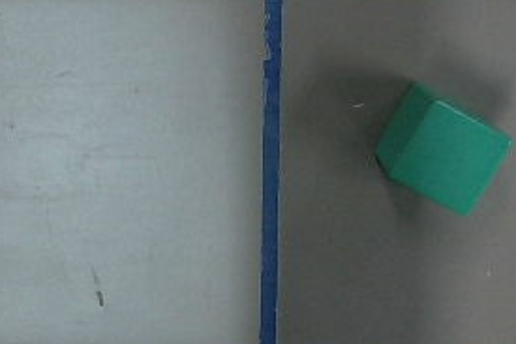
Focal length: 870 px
- open gripper how much for the green cube?
- Around 2.5 inches, I'd say.
